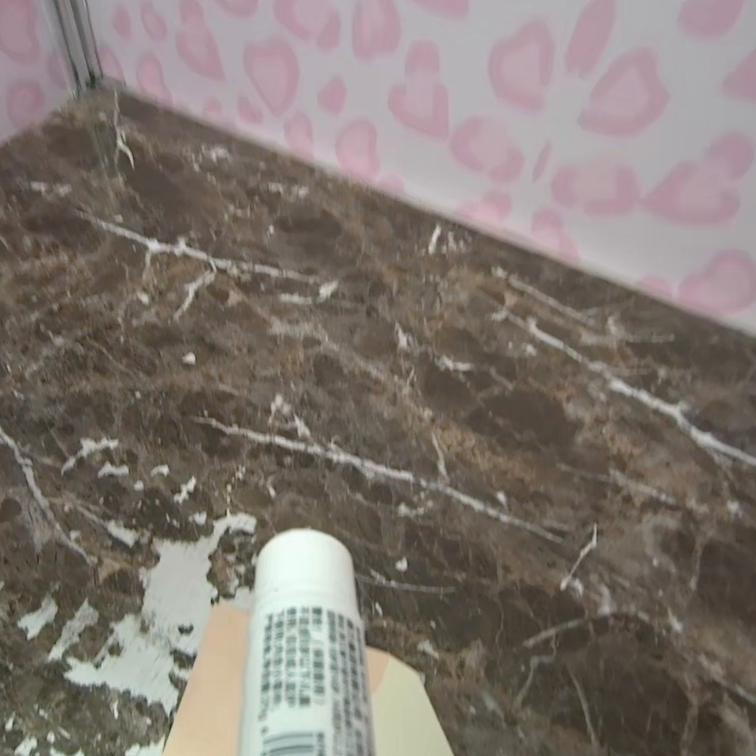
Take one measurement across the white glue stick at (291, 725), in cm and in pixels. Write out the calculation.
Actual span ≈ 2.2 cm
Edge pixels: (241, 725), (372, 725)
Span in pixels = 372 − 241 = 131 px
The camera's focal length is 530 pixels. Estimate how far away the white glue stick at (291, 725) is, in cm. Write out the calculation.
Depth = focal length × actual span / span in pixels = 530 × 2.2 / 131 = 8.9 cm
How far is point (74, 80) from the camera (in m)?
0.716
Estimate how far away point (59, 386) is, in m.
0.423
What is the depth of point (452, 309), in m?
0.478
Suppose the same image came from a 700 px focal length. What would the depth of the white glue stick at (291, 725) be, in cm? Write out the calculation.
Depth = focal length × actual span / span in pixels = 700 × 2.2 / 131 = 11.8 cm
